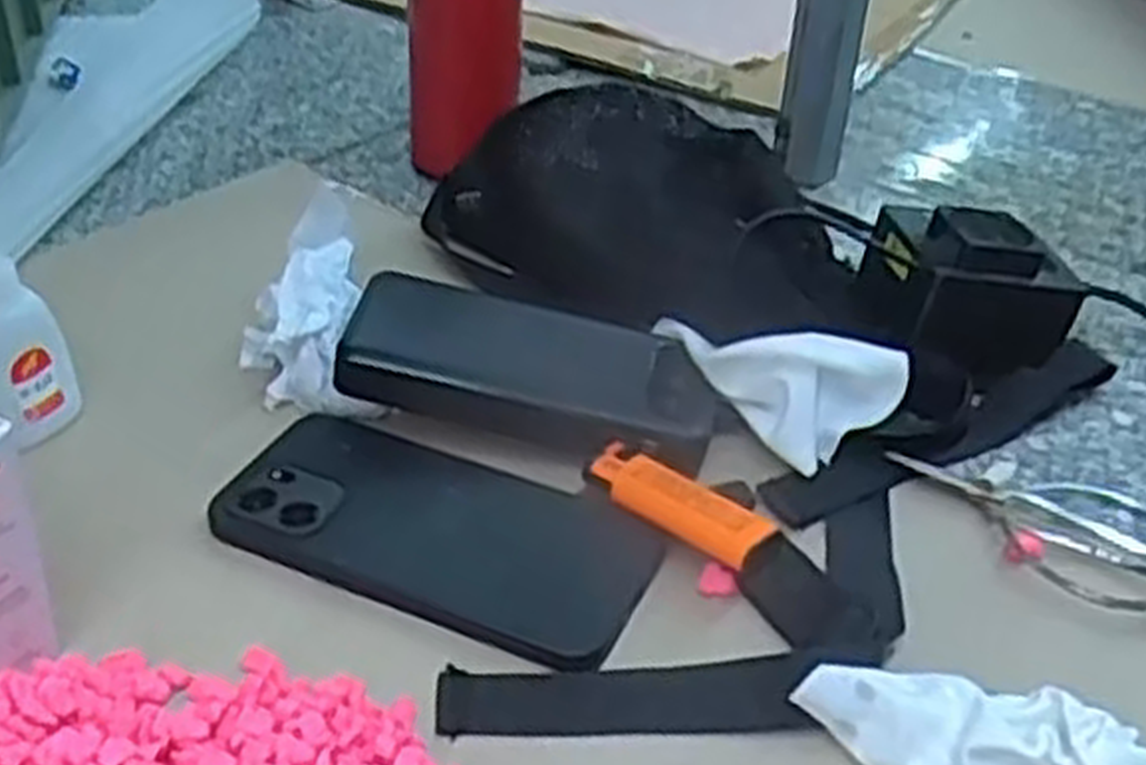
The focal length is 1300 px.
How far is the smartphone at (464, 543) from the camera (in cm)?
49.7
